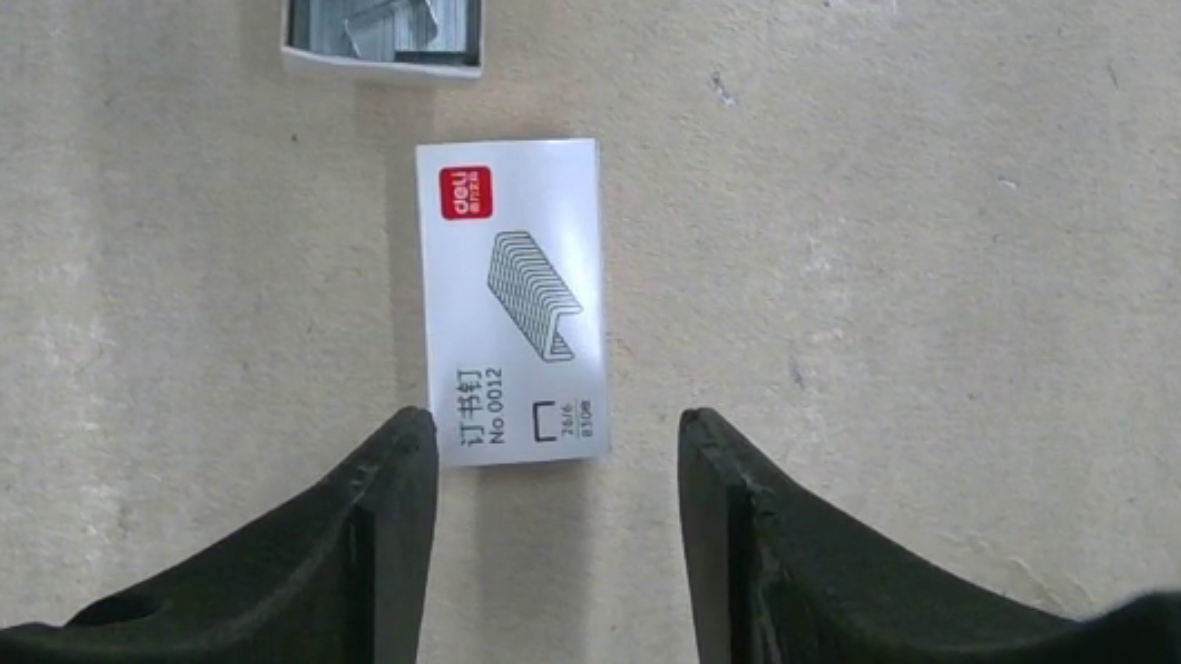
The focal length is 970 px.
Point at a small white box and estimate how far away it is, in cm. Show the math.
Position in the image: (506, 190)
Opposite edges: (506, 144), (520, 462)
Apparent span = sqrt((520 - 506)**2 + (462 - 144)**2) = 318 px
Physical span ~ 5.3 cm
Distance = focal length * physical span / apparent span = 970 * 5.3 / 318 = 16.2 cm
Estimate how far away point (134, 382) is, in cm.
17.2
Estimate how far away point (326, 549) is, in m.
0.089
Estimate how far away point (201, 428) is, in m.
0.174
